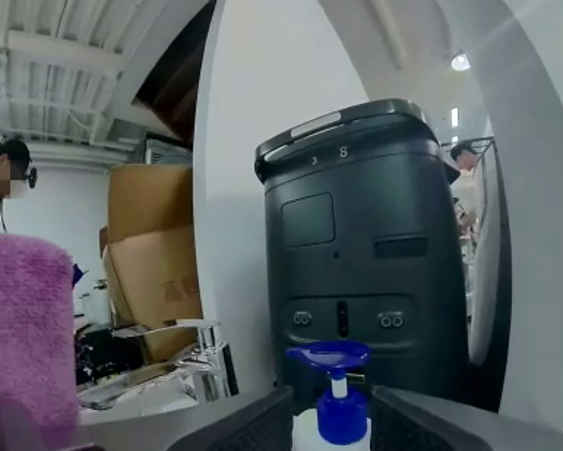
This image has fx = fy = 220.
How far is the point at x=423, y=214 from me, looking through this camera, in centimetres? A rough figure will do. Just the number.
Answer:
42
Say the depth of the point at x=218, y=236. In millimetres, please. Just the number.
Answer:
744
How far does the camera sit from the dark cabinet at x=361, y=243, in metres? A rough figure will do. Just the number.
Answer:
0.47
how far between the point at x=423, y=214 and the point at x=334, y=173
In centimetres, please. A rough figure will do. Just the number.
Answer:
23
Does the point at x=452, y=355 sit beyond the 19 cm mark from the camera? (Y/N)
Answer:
Y.
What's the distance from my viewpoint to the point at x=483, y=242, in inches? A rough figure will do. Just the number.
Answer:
22
